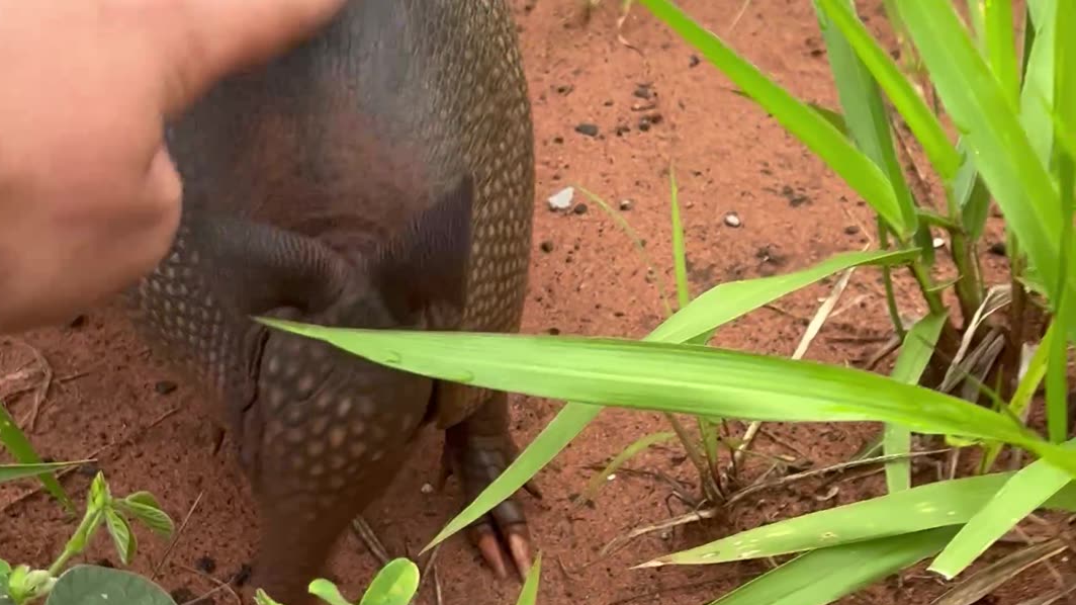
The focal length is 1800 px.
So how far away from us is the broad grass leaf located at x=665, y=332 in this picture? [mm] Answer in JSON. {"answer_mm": 535}
